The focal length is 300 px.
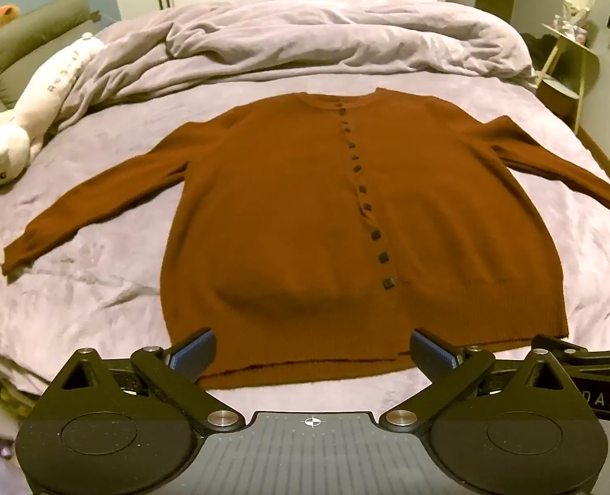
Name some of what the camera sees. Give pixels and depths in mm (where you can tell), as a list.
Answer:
- bunched lilac duvet [311, 43]: 614 mm
- white plush toy [35, 123]
- lilac bed sheet [100, 289]: 311 mm
- rust-brown buttoned cardigan [302, 216]: 340 mm

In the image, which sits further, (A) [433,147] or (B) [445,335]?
(A) [433,147]

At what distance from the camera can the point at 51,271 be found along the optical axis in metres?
0.326

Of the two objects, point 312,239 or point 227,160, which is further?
point 227,160

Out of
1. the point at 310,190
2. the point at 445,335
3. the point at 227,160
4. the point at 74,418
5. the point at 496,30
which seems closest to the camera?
the point at 74,418

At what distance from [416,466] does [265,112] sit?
0.540 meters

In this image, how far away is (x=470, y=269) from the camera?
0.286 meters

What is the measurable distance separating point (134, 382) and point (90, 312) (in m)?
0.301

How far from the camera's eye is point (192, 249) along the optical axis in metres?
0.326

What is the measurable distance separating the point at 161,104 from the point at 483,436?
79.5 cm

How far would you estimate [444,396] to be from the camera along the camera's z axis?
0.202 feet

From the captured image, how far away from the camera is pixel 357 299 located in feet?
0.909

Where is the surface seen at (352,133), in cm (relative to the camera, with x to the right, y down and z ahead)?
(7.3, -17.7, 44.5)

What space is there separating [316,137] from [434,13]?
0.657 meters

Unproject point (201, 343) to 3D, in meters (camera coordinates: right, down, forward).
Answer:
(-0.043, 0.040, 0.117)

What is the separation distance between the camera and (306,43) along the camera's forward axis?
2.017 ft

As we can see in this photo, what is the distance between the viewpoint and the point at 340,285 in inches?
11.20

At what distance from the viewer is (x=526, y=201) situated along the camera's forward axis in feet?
1.067
